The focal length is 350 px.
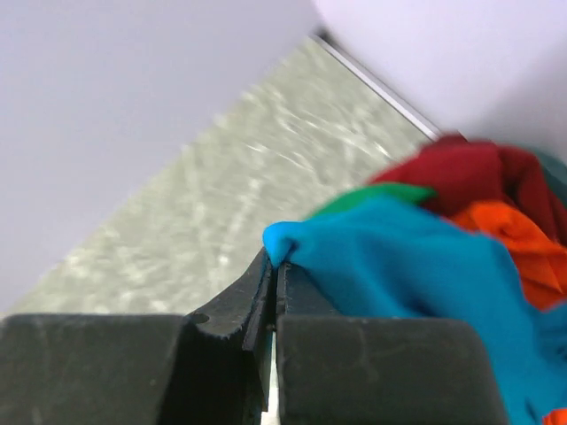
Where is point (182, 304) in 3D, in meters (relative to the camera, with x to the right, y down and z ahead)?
(-0.184, 0.158, 0.587)

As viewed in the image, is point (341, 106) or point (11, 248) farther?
point (11, 248)

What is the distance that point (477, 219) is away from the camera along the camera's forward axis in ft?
1.02

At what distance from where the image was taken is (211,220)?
620 mm

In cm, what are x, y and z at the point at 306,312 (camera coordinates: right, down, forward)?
(0.4, 2.3, 7.8)

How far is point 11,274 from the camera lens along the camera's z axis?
73.2 centimetres

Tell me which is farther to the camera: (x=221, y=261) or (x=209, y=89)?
(x=209, y=89)

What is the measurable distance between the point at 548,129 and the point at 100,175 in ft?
2.30

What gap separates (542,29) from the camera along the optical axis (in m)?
0.25

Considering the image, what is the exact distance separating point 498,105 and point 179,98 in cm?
51.4

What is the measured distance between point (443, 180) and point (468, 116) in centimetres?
12.8

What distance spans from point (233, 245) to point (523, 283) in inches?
16.16

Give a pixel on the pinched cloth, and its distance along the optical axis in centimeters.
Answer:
(390,266), 13.9 centimeters

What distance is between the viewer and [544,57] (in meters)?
0.26

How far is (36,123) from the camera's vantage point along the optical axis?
1.775 feet

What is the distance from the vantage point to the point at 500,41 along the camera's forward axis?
0.950 ft

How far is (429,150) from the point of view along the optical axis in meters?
0.38

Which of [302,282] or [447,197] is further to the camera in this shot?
[447,197]
